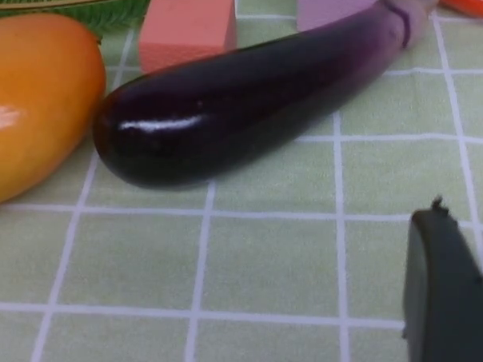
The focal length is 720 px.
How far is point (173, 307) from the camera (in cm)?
23.5
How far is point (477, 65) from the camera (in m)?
0.309
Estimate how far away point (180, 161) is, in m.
0.245
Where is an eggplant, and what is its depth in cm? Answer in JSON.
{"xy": [200, 117], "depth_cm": 24.5}
